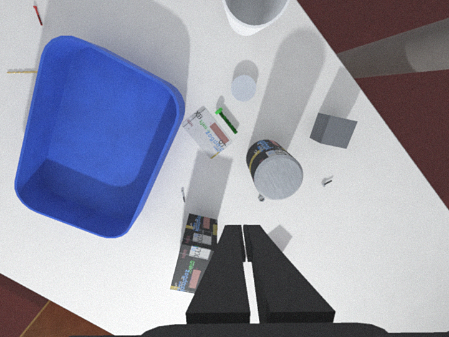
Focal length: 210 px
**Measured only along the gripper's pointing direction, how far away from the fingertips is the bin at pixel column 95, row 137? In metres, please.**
0.288 metres

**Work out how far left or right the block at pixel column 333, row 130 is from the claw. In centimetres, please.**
17.2 centimetres to the right

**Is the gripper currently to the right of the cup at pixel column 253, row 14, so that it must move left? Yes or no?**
no

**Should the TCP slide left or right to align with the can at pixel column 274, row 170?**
right

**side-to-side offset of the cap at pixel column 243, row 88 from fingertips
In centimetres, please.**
2.3 centimetres to the right

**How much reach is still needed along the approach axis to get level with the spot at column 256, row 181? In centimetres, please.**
18.7 centimetres

